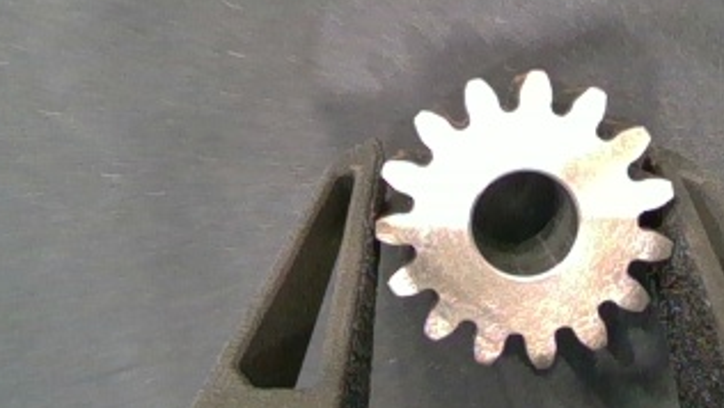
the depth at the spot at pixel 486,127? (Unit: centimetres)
10.2
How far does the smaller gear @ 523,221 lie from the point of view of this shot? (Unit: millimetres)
128
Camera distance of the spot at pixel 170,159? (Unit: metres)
0.139
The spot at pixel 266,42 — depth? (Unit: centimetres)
13.4
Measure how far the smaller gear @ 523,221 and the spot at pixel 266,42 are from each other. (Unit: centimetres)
5.5
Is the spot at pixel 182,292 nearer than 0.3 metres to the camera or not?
yep
